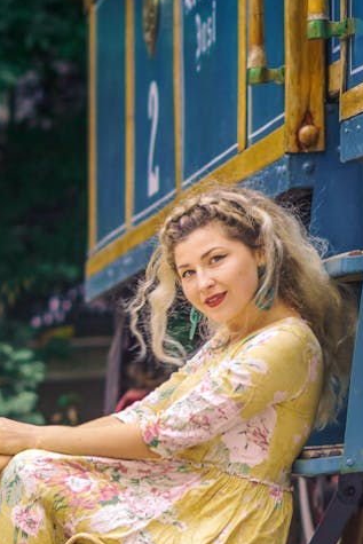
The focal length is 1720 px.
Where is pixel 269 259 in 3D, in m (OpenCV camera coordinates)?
(0.18, -0.03, 3.57)

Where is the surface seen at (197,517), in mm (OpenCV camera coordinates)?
(33, 497, 3468)

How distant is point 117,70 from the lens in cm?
708

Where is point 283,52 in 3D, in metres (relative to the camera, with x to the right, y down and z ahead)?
(0.24, -0.52, 4.10)

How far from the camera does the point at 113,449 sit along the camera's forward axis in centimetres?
350

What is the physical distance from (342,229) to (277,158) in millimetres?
239

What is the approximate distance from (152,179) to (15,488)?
9.19 feet

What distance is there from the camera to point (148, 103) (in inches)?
244

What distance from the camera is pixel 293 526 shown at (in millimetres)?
7332

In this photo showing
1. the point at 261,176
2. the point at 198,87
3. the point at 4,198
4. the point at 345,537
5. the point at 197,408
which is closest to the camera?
the point at 197,408

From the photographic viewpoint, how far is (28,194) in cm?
1164

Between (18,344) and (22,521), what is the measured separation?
289 inches

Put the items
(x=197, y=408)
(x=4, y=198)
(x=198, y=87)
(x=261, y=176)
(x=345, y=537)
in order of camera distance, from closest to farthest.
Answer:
1. (x=197, y=408)
2. (x=261, y=176)
3. (x=198, y=87)
4. (x=345, y=537)
5. (x=4, y=198)

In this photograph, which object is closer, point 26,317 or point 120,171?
point 120,171

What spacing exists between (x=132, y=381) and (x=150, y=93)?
1.94 m

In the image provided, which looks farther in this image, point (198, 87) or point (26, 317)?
point (26, 317)

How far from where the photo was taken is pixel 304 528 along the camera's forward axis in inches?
261

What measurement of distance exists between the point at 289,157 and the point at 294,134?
53 mm

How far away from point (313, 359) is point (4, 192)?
830 cm

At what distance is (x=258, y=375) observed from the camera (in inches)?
135

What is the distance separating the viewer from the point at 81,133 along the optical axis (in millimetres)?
11822

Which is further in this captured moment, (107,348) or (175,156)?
(107,348)

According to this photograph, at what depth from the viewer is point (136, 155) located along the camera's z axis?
650 centimetres
